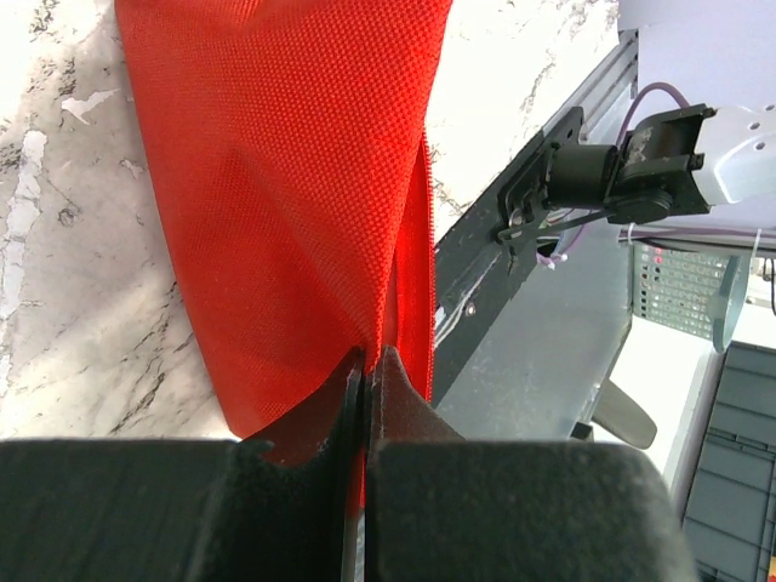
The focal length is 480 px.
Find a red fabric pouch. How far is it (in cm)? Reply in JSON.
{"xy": [281, 108], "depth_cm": 12.2}
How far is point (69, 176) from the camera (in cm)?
16.6
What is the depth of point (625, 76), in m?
0.64
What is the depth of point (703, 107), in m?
0.38
